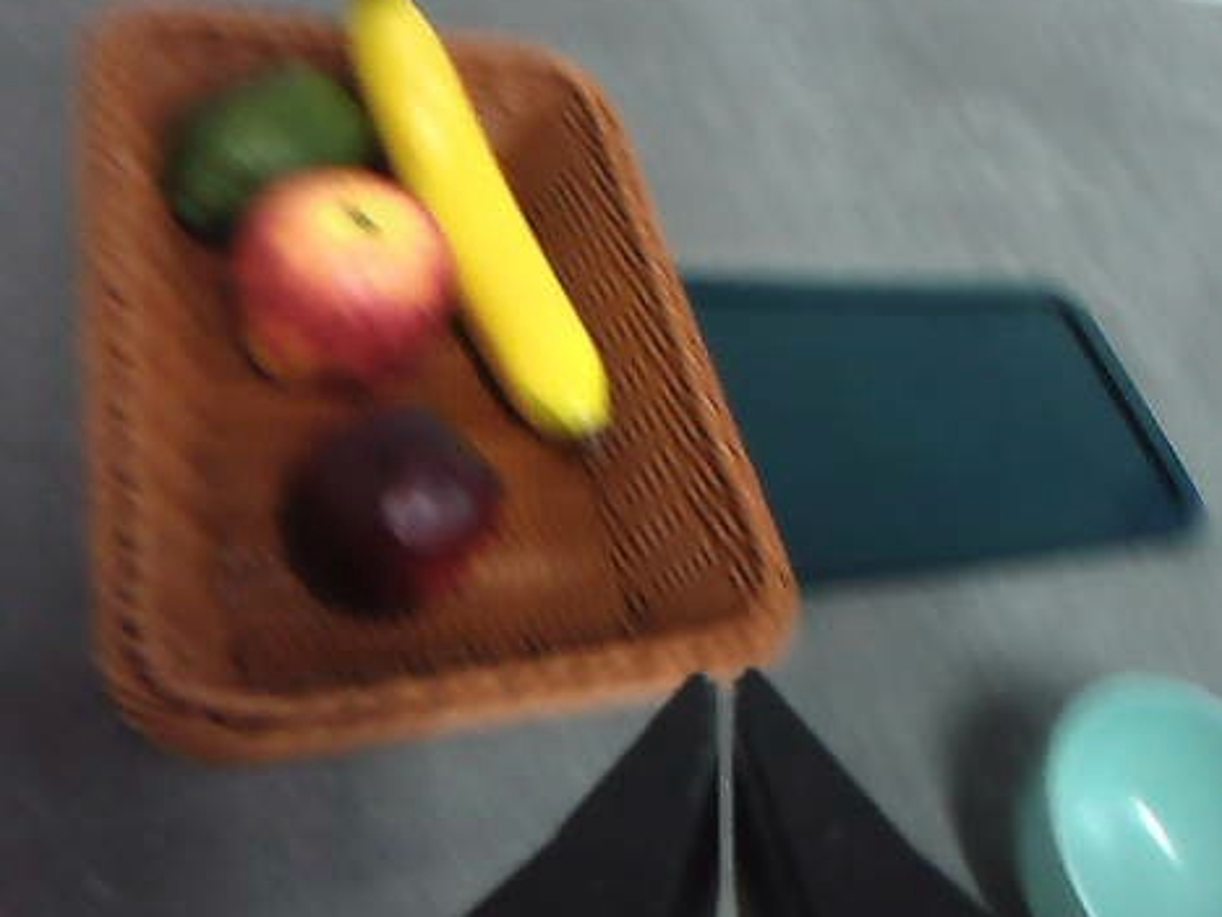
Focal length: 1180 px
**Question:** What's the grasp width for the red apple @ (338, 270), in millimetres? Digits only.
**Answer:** 68

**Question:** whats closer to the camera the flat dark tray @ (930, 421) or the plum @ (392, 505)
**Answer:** plum

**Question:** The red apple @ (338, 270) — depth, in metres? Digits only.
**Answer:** 0.374

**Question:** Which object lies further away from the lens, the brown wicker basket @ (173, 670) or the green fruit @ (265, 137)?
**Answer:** green fruit

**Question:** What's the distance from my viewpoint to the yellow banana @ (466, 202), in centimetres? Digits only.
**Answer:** 43.7

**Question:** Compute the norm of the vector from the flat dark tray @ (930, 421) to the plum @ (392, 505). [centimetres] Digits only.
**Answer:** 28.2

